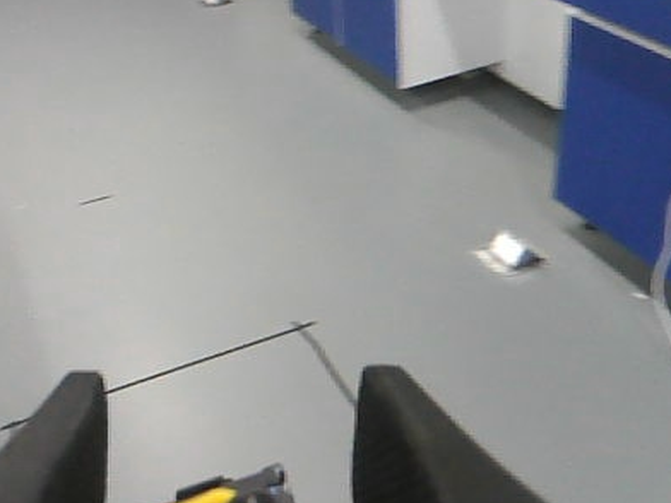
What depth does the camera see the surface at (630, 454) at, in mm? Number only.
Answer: 1436
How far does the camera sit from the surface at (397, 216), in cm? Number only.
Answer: 202
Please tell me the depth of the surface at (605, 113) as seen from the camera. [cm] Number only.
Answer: 165
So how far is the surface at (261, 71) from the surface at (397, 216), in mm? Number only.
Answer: 978
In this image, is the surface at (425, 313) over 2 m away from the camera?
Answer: No.
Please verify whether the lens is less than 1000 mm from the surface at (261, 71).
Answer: No.
